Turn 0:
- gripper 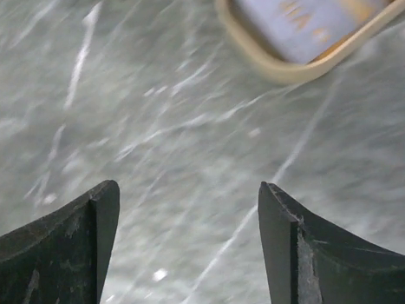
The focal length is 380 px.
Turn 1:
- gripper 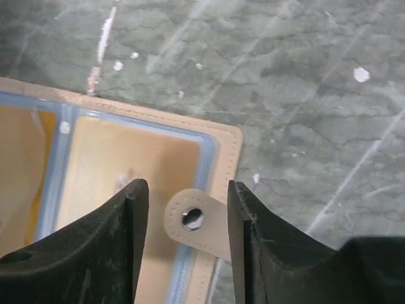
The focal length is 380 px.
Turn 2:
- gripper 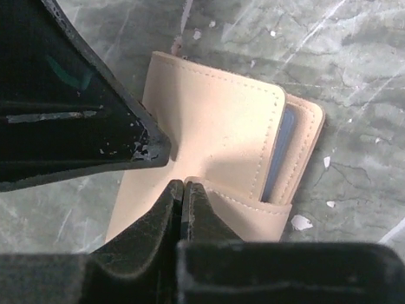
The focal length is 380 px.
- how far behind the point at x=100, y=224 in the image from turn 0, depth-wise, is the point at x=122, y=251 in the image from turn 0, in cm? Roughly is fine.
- 17 cm
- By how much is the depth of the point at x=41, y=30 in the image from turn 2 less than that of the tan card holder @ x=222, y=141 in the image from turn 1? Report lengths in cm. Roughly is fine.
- 6 cm
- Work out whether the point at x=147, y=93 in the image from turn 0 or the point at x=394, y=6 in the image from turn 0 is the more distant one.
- The point at x=147, y=93 in the image from turn 0
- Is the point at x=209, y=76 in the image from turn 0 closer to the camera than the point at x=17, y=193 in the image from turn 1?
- No
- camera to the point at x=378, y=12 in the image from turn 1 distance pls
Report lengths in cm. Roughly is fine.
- 17 cm
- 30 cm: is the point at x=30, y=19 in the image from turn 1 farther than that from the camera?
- No
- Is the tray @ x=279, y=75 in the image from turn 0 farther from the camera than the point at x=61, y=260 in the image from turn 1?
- Yes
